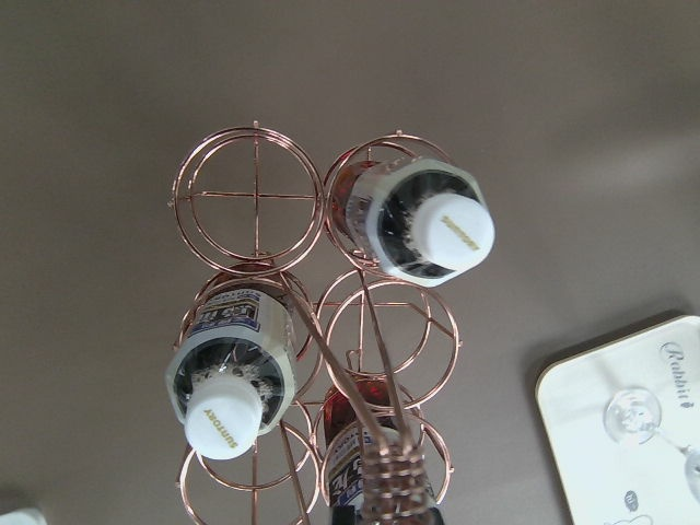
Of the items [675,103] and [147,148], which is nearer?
[147,148]

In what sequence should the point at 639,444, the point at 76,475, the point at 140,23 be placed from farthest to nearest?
the point at 639,444, the point at 76,475, the point at 140,23

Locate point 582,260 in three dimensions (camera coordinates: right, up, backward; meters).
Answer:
(0.265, 0.005, -0.582)

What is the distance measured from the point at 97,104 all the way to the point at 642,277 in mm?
613

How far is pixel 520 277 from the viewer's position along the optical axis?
0.57 metres

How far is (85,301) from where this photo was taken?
48.1 centimetres

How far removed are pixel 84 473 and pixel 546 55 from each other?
2.097ft

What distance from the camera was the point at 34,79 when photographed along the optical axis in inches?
17.73

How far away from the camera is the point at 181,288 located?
0.50 metres

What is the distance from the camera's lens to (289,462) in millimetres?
521

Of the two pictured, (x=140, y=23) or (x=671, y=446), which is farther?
(x=671, y=446)

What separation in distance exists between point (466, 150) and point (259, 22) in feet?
0.80

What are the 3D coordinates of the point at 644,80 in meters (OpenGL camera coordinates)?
(0.331, 0.209, -0.571)

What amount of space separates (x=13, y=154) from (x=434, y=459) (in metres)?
0.52

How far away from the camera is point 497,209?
1.817ft

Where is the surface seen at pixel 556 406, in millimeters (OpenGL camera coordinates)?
(241, -165, -595)

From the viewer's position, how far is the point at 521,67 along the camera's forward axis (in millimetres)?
540

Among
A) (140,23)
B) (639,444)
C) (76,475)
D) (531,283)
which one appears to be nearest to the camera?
(140,23)

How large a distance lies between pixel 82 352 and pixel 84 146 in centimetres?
19.4

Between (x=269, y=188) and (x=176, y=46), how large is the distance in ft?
0.51

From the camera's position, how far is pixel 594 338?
0.60m

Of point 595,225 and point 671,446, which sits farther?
point 671,446

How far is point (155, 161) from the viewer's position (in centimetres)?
47.9
